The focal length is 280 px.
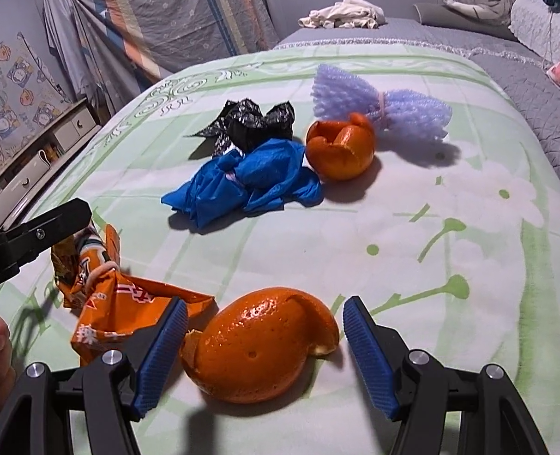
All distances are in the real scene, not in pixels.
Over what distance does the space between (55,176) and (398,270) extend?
9.438ft

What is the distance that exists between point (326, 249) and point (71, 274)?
0.576ft

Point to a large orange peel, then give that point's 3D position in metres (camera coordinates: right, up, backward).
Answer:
(260, 350), at (-0.007, -0.049, -0.106)

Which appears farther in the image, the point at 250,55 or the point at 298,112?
the point at 250,55

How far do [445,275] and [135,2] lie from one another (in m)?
2.393

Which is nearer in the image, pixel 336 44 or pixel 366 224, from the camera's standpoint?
pixel 366 224

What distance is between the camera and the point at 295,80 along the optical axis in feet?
1.231

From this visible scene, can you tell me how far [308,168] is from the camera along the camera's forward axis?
20.8 cm

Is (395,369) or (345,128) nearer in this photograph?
(395,369)

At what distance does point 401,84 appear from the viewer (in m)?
0.304

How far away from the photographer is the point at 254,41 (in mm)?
1552

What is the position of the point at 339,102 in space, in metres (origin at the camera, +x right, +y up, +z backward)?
(0.053, 0.109, -0.227)

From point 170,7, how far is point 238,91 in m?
1.798

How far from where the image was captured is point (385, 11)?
4.892ft

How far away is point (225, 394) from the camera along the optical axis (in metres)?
0.104

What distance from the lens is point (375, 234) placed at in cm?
16.7

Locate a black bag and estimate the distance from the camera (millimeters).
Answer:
(251, 123), 231 millimeters

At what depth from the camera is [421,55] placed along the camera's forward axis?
0.373m

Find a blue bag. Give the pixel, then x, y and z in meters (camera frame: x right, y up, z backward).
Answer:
(244, 181), at (-0.025, 0.033, -0.202)

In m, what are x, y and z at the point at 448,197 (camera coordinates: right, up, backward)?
(0.116, 0.021, -0.169)
